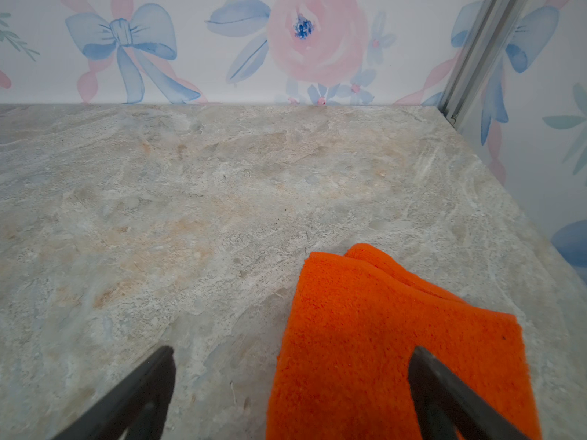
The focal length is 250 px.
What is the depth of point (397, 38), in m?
0.367
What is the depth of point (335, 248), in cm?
22.6
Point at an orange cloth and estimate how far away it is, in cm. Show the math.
Position in the image: (396, 343)
Opposite edges: (282, 342), (523, 342)
Apparent size = 523 - 282 = 241 px
Physical size ≈ 15.5 cm
Depth = focal length × physical size / apparent size = 250 × 15.5 / 241 = 16.1 cm
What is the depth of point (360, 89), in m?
0.415
